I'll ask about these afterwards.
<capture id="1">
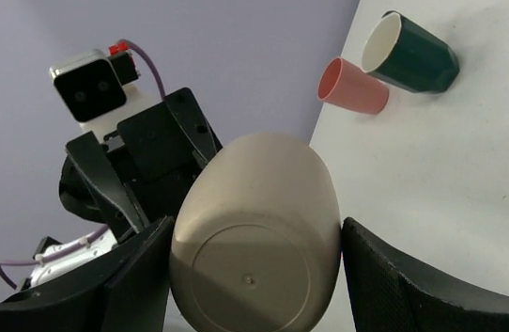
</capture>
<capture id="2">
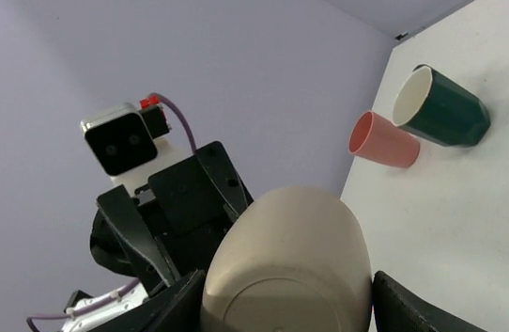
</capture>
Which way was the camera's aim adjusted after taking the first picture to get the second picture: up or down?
up

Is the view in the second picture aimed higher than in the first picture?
yes

